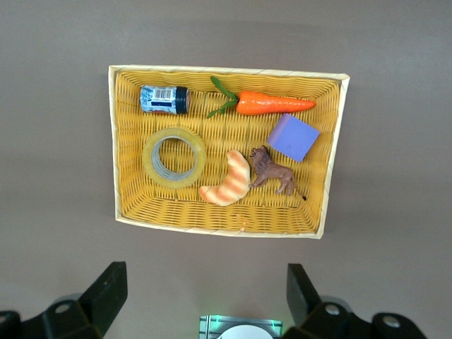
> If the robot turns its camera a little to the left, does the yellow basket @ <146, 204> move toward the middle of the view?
yes
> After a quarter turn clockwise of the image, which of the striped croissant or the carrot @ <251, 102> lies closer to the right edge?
the carrot
